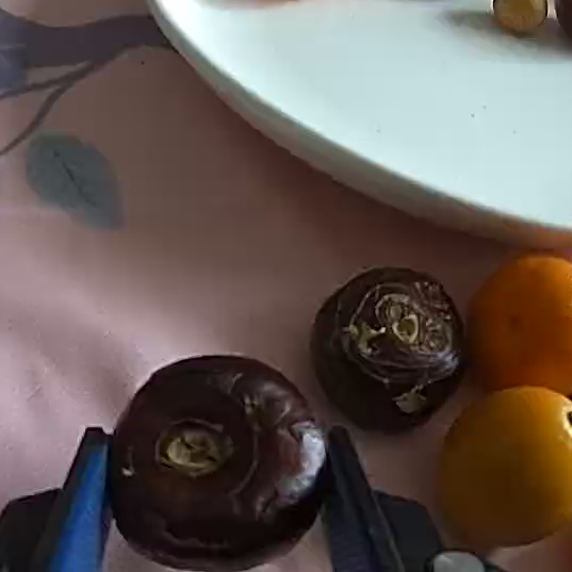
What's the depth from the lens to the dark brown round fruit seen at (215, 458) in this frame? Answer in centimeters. Approximately 10.7 centimeters
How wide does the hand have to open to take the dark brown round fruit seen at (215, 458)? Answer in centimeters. Approximately 3.6 centimeters
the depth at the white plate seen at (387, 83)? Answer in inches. Approximately 8.9 inches
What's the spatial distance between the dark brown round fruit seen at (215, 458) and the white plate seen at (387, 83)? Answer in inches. Approximately 6.6 inches
